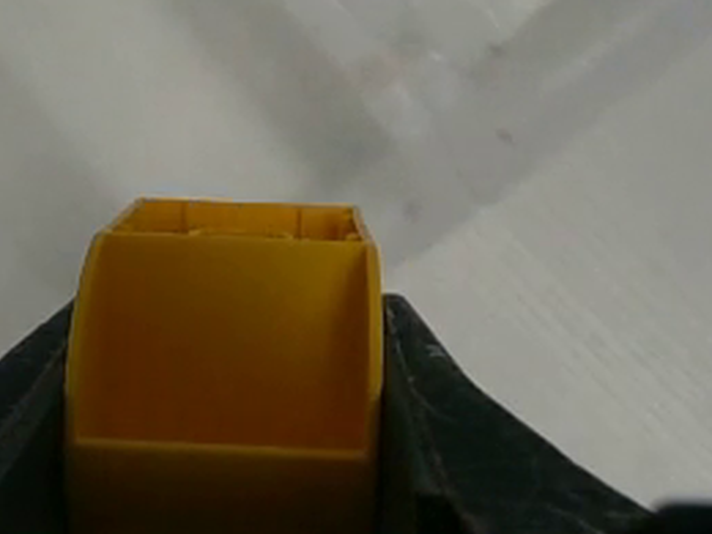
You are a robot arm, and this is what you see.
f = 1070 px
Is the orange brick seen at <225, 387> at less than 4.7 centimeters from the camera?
Nope.

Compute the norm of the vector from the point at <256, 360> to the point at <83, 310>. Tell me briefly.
1.9 centimeters or so.

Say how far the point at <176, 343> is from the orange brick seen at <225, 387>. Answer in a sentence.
I'd say 0.7 centimeters.

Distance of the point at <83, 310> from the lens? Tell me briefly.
11.5 centimeters, roughly.

